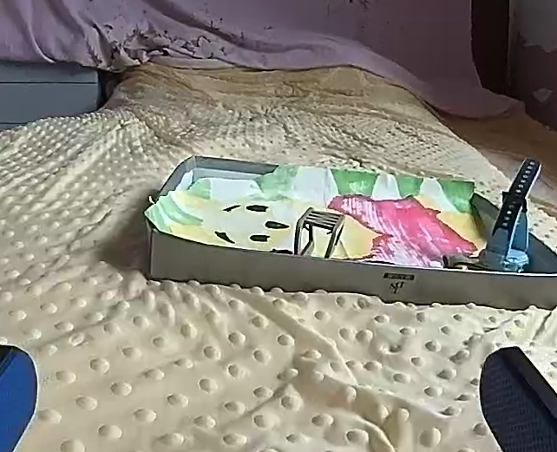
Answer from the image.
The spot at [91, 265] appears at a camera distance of 377 mm.
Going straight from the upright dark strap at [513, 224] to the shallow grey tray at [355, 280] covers 170 mm.
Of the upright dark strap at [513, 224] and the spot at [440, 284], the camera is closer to the spot at [440, 284].
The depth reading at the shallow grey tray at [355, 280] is 376 mm.
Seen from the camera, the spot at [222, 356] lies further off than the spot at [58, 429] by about 81 mm.
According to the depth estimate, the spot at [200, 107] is 1112 mm from the camera.
